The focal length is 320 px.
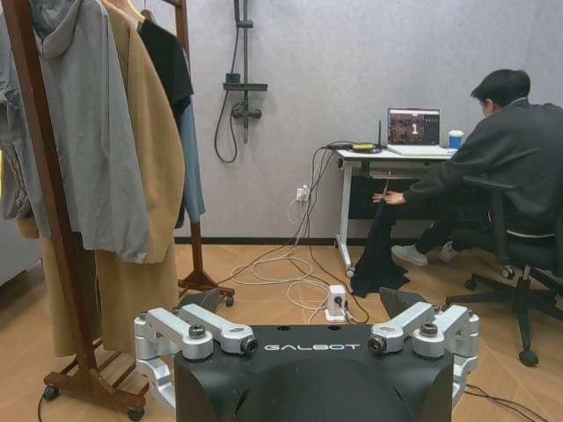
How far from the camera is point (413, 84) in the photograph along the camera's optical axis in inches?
79.86

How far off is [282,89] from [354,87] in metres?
0.46

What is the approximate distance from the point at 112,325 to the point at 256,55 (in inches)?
65.08

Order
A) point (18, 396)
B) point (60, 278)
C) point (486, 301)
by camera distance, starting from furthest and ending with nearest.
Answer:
point (486, 301) → point (18, 396) → point (60, 278)

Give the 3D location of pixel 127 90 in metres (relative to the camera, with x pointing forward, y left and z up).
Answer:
(0.785, 0.368, 0.289)

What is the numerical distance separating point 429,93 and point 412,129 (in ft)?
1.08

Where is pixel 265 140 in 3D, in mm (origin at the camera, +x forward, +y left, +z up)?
(2101, 65, 442)

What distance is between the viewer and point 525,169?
127.7 cm

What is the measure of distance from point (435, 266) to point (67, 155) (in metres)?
2.06

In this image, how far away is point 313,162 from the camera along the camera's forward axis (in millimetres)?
2153

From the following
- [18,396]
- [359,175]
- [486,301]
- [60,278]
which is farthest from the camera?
[359,175]

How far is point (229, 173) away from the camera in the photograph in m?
2.17

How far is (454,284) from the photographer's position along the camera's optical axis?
184.6 centimetres

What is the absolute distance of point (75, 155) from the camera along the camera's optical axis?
31.22 inches

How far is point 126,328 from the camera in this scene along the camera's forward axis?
100.5 centimetres

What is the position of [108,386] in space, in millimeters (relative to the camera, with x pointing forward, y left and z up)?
(1003, 533, -574)

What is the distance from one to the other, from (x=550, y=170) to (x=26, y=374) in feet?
7.09

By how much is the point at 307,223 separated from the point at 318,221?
7.7cm

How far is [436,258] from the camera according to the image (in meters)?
2.15

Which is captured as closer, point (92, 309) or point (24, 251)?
point (92, 309)

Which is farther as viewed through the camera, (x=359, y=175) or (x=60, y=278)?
(x=359, y=175)

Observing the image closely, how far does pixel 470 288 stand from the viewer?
1.79 m

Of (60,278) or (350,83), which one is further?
(350,83)
